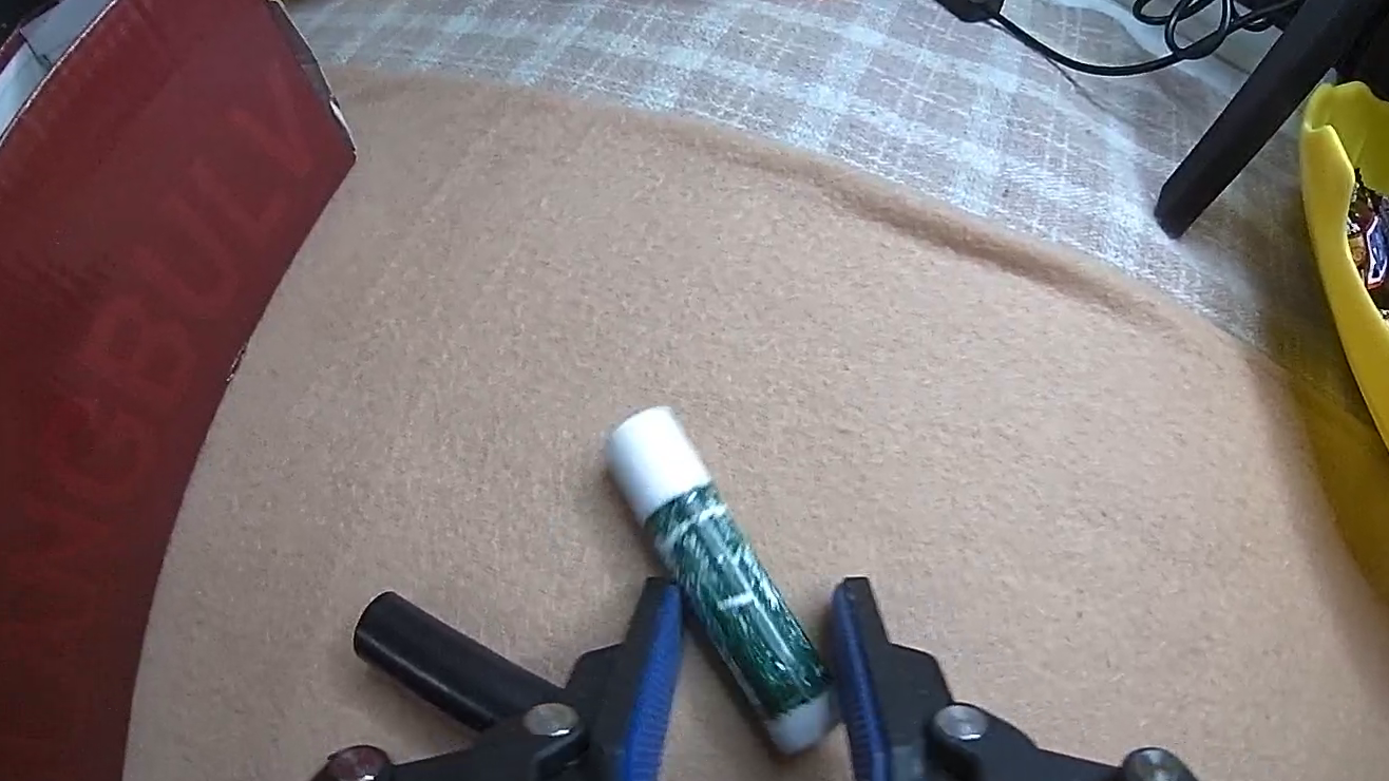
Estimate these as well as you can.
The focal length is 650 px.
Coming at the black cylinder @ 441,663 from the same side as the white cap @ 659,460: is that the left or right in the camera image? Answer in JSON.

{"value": "right"}

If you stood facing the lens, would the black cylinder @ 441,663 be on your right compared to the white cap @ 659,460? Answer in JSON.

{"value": "yes"}

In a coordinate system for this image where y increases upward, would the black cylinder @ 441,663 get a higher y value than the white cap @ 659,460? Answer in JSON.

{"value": "no"}

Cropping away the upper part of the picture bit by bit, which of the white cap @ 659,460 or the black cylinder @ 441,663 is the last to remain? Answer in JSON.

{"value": "the black cylinder"}

